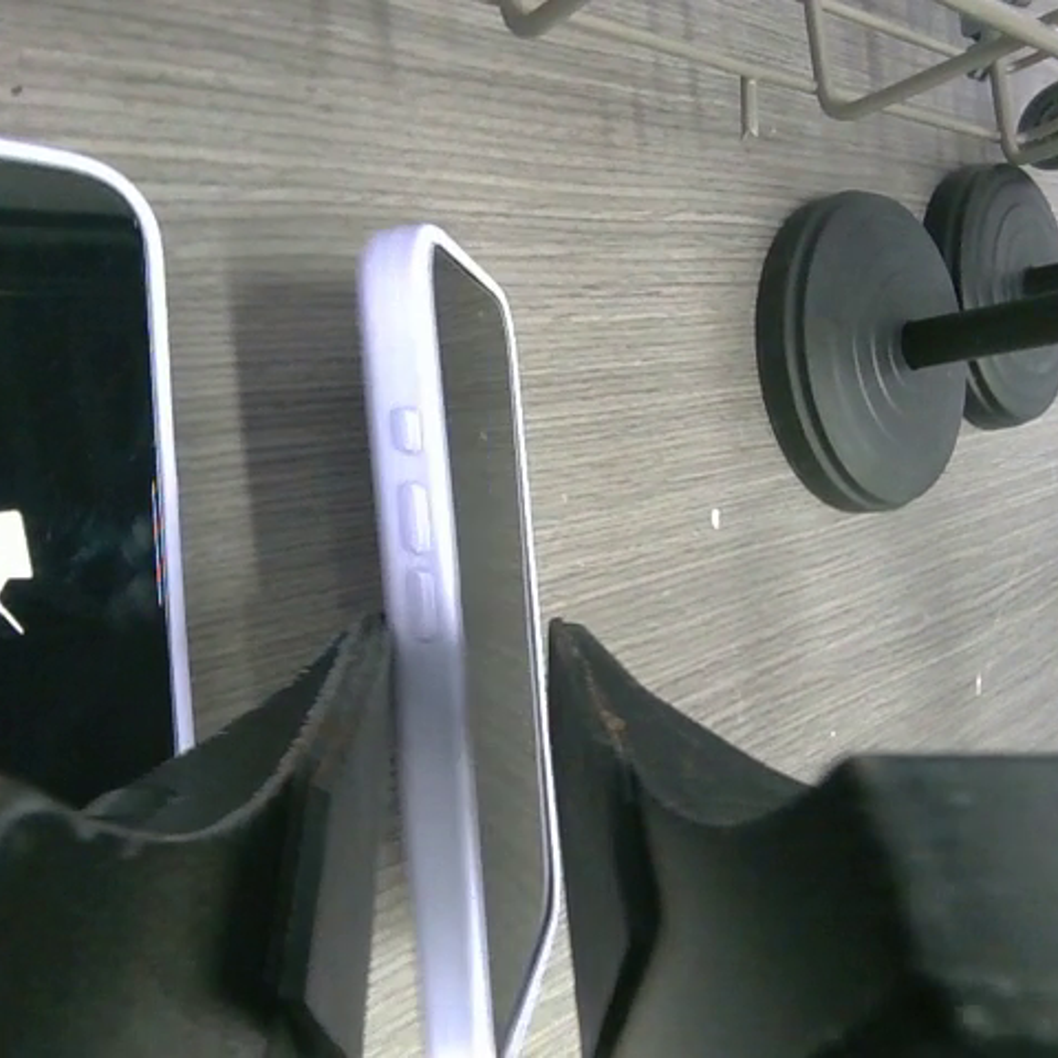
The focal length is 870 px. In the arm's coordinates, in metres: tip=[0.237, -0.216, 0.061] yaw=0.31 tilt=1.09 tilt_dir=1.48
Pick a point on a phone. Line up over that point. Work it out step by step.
Phone: at (470, 486)
Where the gripper would land: (469, 639)
Error right in the image ≈ 0.000 m
Error up in the image ≈ 0.026 m
Image right, in the arm's axes = (cos(yaw), sin(yaw)) = (cos(0.31), sin(0.31)) = (0.952, 0.305)
Image up, in the arm's axes = (-sin(yaw), cos(yaw)) = (-0.305, 0.952)
Move = error right * image right + error up * image up = 0.000 * (0.952, 0.305) + 0.026 * (-0.305, 0.952) = (-0.008, 0.025) m
New position = tip + move = (0.237, -0.216) + (-0.008, 0.025) = (0.229, -0.191) m
Distance to move = sqrt((-0.008)^2 + 0.025^2) = 0.026 m
Already lined up (within 0.02 m)? 0.026 >= 0.02, so no
